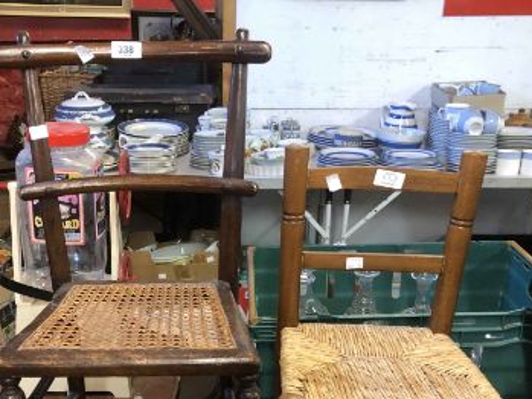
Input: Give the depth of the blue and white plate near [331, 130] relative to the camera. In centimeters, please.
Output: Estimated at 282.2 cm.
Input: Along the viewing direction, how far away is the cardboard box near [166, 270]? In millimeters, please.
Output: Looks like 2649 mm.
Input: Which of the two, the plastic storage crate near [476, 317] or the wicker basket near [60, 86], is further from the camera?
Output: The wicker basket is further.
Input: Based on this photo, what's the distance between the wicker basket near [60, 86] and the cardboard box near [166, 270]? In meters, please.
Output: 0.681 m
